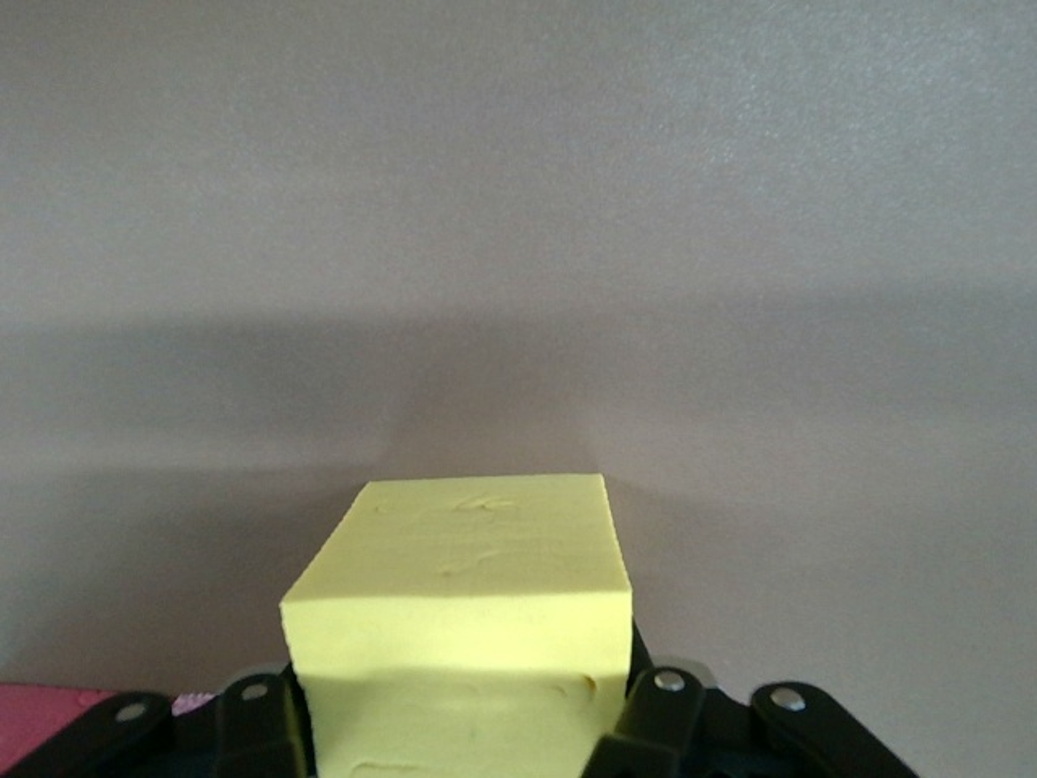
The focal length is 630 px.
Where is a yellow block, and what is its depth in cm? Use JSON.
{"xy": [459, 616], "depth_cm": 10.4}
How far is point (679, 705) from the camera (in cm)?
10.5
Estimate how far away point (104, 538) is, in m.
0.176
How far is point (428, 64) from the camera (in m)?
0.141
